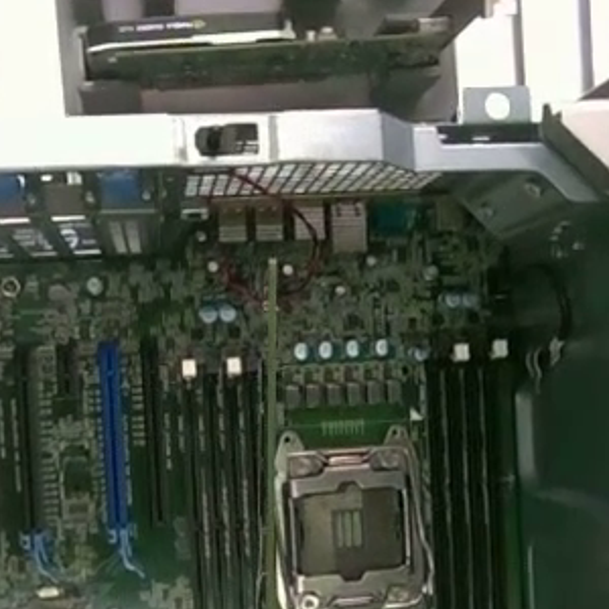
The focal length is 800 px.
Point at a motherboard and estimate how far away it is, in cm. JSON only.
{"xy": [224, 447], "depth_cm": 40.1}
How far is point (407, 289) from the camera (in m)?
0.412
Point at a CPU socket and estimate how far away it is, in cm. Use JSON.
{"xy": [356, 555], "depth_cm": 40.6}
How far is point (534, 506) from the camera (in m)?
0.405
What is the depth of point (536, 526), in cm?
40.4
